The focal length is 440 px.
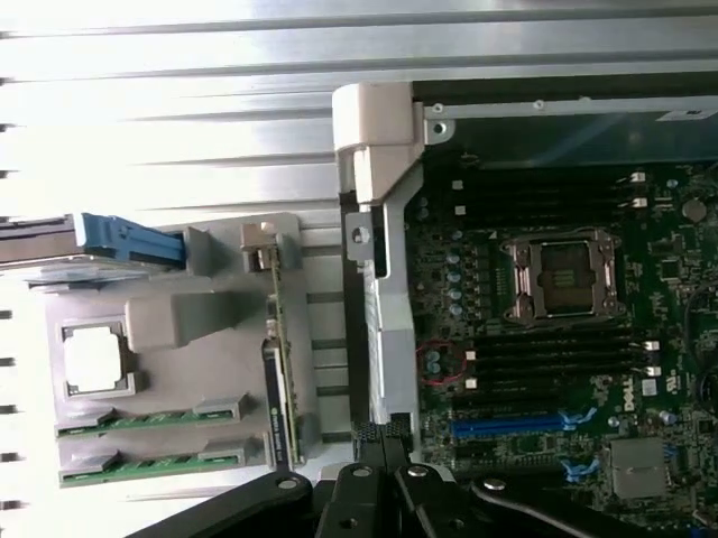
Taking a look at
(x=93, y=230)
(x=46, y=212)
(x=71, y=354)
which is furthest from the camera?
(x=46, y=212)

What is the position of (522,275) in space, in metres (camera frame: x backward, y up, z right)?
(-0.357, -0.001, 0.133)

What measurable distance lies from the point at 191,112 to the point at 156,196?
0.079 m

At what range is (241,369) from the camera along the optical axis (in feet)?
1.200

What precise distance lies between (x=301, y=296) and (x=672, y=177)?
1.076ft

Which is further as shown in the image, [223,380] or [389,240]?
[223,380]

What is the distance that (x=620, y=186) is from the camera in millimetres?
361

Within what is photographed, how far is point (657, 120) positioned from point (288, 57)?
0.935 feet

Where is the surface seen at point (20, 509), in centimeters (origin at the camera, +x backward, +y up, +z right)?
(-36.7, -19.7, -28.3)

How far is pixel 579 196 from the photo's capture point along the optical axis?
1.188ft

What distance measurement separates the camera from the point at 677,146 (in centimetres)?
32.3

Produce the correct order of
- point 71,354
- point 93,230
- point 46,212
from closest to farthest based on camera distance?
point 93,230
point 71,354
point 46,212

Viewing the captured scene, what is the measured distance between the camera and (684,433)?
362 mm

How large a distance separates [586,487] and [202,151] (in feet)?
1.399

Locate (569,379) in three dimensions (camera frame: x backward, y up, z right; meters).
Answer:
(-0.360, -0.086, 0.173)

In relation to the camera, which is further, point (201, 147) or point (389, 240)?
point (201, 147)

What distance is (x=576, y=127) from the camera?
0.264 m

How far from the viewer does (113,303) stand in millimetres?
365

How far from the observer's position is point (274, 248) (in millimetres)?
293

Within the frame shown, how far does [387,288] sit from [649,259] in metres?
0.269

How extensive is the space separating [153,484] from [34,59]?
1.239 feet

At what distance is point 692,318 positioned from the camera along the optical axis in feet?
1.191
